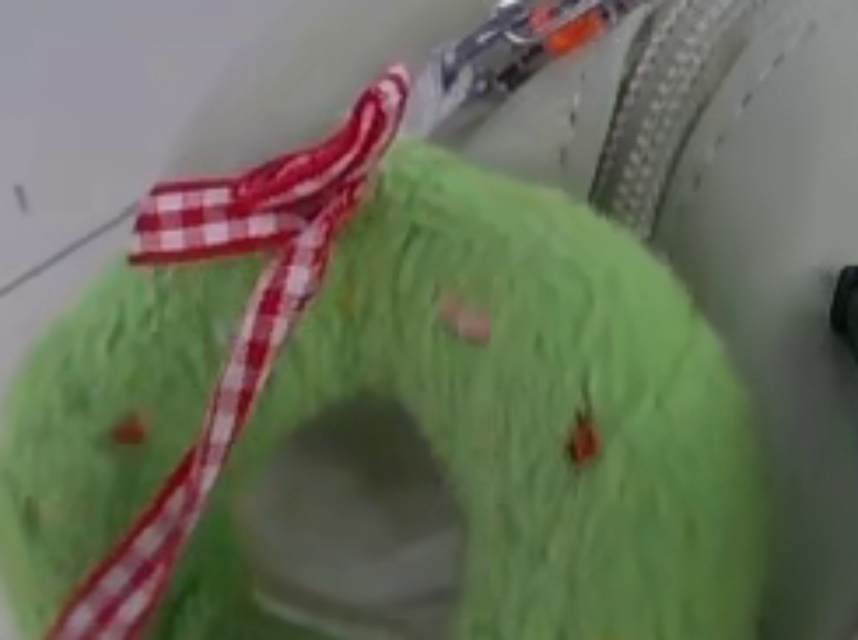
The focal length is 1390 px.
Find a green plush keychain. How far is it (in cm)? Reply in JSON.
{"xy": [372, 271], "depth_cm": 10.0}
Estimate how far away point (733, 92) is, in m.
0.114
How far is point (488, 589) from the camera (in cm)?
9.6
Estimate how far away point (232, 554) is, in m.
0.106
